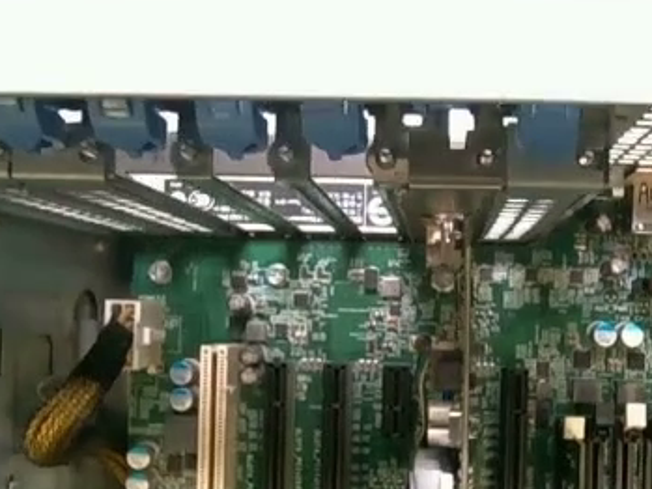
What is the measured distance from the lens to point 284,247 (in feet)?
0.88

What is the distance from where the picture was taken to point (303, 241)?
0.874 feet

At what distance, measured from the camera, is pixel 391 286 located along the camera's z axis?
258 millimetres

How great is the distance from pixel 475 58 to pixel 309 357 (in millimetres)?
169

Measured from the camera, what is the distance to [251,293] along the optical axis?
267 mm

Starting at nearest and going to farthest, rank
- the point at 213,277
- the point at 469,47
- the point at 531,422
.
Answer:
the point at 469,47 < the point at 531,422 < the point at 213,277

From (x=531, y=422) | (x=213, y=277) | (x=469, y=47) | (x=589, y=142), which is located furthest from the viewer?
(x=213, y=277)

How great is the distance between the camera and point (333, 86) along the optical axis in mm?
113

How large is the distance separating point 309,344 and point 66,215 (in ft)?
0.30

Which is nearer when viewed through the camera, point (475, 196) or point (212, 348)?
point (475, 196)

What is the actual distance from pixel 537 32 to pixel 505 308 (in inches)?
6.21

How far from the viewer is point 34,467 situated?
0.23 meters

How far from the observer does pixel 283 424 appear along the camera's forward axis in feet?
0.83

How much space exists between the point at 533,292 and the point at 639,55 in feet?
0.51

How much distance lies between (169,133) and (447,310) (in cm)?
13.0

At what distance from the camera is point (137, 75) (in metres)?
0.12

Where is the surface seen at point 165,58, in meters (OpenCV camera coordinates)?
(-0.024, -0.028, 0.117)

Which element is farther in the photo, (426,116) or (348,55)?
(426,116)

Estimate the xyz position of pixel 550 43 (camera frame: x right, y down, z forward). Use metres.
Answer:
(0.033, -0.030, 0.108)

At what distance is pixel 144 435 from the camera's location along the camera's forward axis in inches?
10.55

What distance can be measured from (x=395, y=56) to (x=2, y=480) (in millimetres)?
169

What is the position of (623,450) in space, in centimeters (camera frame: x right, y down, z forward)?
(10.1, 7.0, 23.5)
